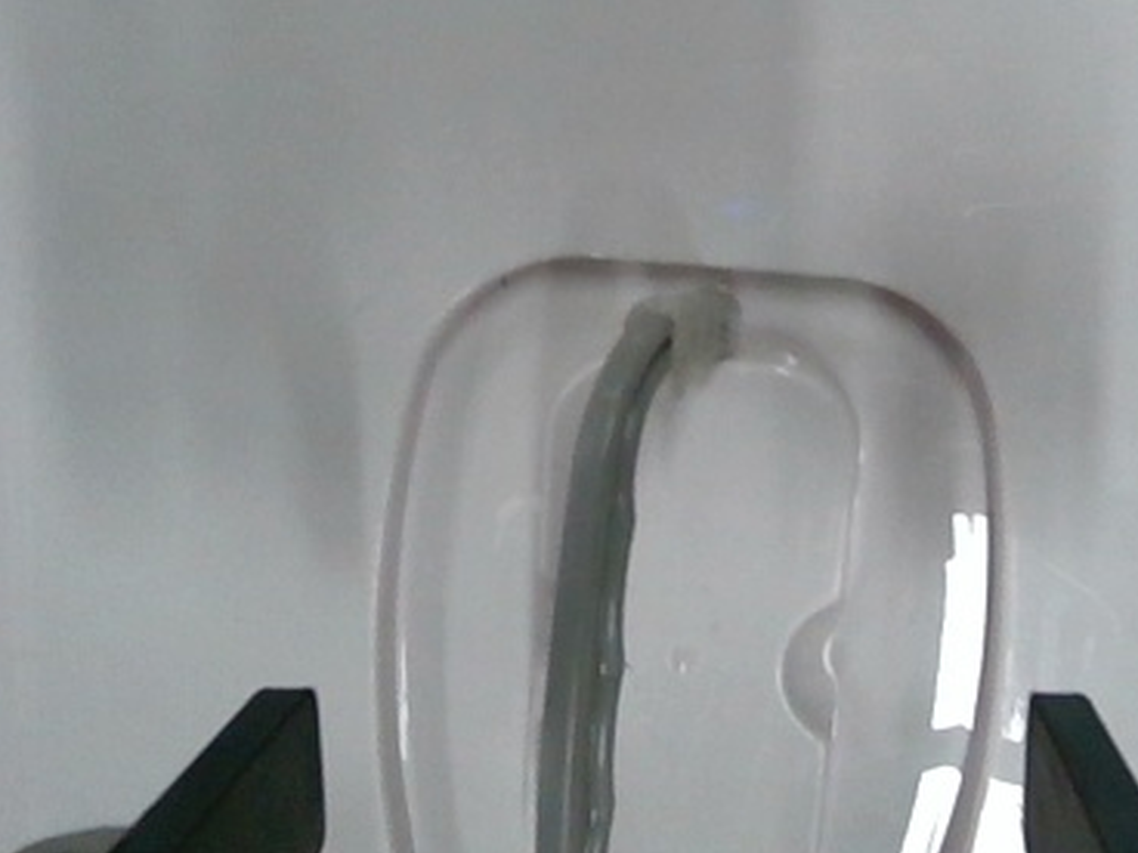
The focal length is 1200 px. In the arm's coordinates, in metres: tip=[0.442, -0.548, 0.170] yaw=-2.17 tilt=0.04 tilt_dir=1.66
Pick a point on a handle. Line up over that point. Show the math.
Handle: pixel (607, 570)
Spot straight below the gripper: (689, 673)
Gap right in the picture ≈ -0.012 m
Gap up in the picture ≈ 0.020 m
Picture right, in the arm's axes = (cos(yaw), sin(yaw)) = (cos(-2.17), sin(-2.17)) = (-0.564, -0.826)
Picture up, in the arm's axes = (-sin(yaw), cos(yaw)) = (0.826, -0.564)
Move = gap right * picture right + gap up * picture up = -0.012 * (-0.564, -0.826) + 0.020 * (0.826, -0.564) = (0.023, -0.001) m
New position = tip + move = (0.442, -0.548) + (0.023, -0.001) = (0.465, -0.549) m
Length of the move = sqrt(0.023^2 + (-0.001)^2) = 0.023 m
Lined up already (within 0.02 m)? 0.023 >= 0.02, so no
